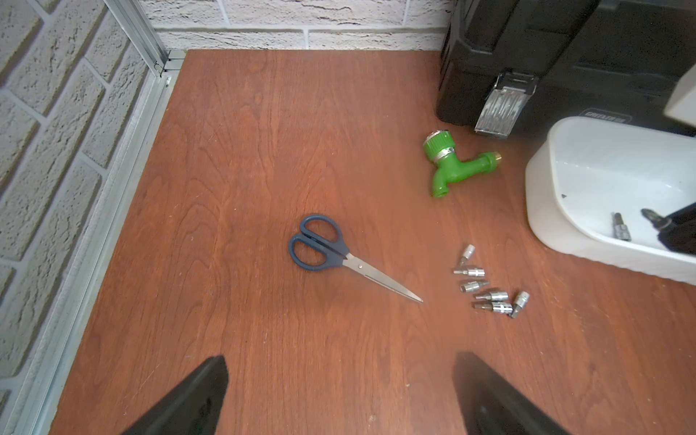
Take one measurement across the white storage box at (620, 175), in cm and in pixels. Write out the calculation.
True size ≈ 17.5 cm
Endpoints: (604, 262), (630, 126)
Size in pixels = √((630 − 604)² + (262 − 126)²) = 138 px
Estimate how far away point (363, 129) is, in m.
0.381
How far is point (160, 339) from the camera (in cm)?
26.2
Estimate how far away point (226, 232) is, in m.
0.310
